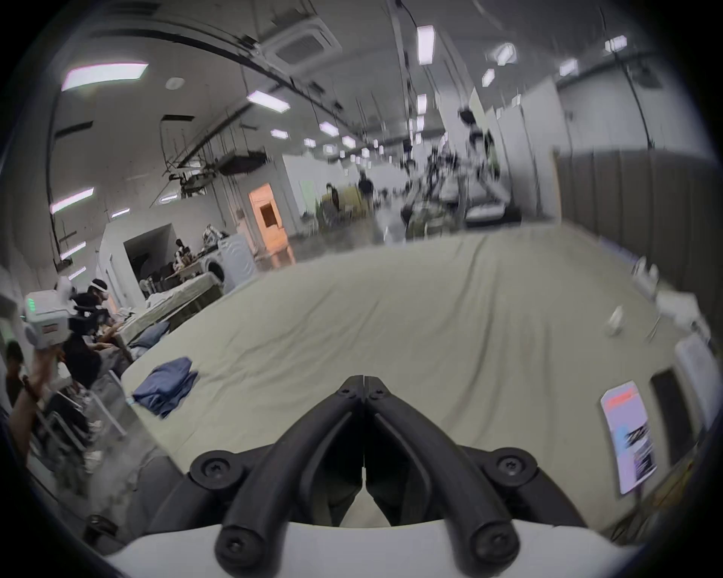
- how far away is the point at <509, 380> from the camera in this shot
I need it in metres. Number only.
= 0.24
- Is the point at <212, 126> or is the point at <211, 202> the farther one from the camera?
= point at <211, 202>
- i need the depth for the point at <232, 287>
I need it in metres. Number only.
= 2.58
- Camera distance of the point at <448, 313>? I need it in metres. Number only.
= 0.42
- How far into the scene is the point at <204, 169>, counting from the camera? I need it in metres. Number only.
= 5.14
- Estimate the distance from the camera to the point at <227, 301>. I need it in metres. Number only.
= 1.01
